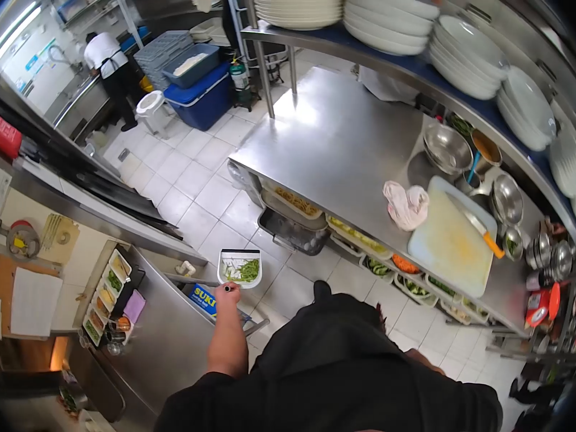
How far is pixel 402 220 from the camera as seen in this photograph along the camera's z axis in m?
0.663

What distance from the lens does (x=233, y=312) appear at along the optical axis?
585 millimetres

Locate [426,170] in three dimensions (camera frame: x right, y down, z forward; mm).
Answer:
(569, -183, 772)

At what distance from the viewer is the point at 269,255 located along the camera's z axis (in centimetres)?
162.5

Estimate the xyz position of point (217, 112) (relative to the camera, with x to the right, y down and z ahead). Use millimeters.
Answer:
(-710, -1055, 2011)

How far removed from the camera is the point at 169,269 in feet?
3.887

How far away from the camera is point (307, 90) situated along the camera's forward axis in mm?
951

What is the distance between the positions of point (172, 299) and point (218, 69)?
2033mm

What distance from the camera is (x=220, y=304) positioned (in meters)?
0.604

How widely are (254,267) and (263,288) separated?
22.9cm

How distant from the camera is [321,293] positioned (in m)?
1.388

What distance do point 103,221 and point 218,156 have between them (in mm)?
1403

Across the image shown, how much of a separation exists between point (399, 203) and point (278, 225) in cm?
76.8

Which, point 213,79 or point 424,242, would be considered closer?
point 424,242

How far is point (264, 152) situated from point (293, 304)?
1065 millimetres

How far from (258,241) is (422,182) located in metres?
1.204

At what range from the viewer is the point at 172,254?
120.1 centimetres

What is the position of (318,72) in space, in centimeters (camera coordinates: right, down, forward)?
(16.6, -75.4, 99.0)

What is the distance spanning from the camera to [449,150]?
72.8 cm
